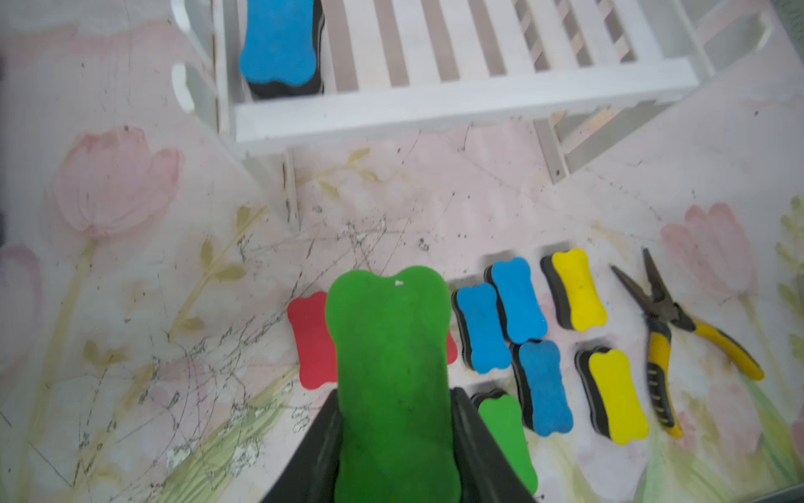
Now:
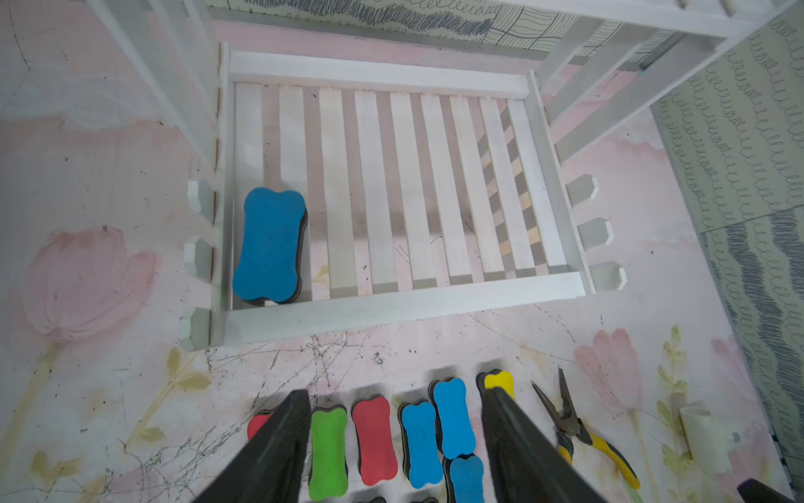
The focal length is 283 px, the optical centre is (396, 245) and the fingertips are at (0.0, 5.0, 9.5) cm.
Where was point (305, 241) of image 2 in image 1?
[324, 42]
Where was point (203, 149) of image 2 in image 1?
out of view
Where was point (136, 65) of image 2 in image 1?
out of view
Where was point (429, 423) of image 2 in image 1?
[490, 305]
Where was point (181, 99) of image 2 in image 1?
out of view
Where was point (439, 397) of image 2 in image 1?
[499, 277]
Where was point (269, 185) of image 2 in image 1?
out of view
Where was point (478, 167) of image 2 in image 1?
out of view
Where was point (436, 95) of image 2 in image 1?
out of view
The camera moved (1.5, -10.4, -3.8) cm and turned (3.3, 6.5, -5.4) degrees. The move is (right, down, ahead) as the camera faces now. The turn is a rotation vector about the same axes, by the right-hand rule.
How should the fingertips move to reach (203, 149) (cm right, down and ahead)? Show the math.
In image 1: out of view, so can't triangulate
Depth by eye ≈ 17.4 cm
Right of the camera ≈ -11.9 cm
Down from the camera ≈ -5.5 cm
Offset = (right, down, depth) - fingertips = (-11.9, -5.5, 17.4) - (0.0, 5.0, 9.5) = (-11.9, -10.5, 7.9) cm
Between the fingers? no
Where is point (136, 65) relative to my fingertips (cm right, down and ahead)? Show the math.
In image 1: out of view, so can't triangulate
Depth by eye ≈ 11.8 cm
Right of the camera ≈ -10.9 cm
Down from the camera ≈ -7.0 cm
Offset = (right, down, depth) - fingertips = (-10.9, -7.0, 11.8) - (0.0, 5.0, 9.5) = (-10.9, -12.0, 2.3) cm
Between the fingers? no
